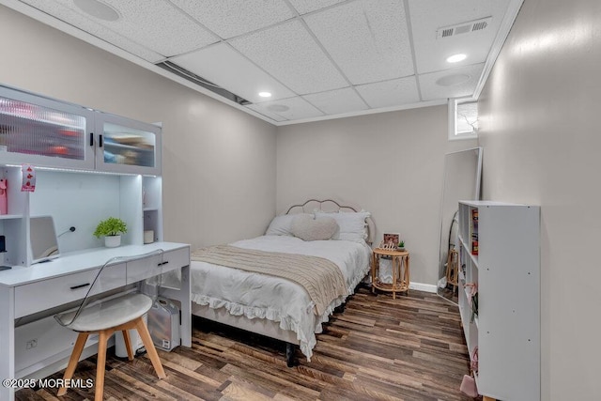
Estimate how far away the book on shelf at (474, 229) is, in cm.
198.4
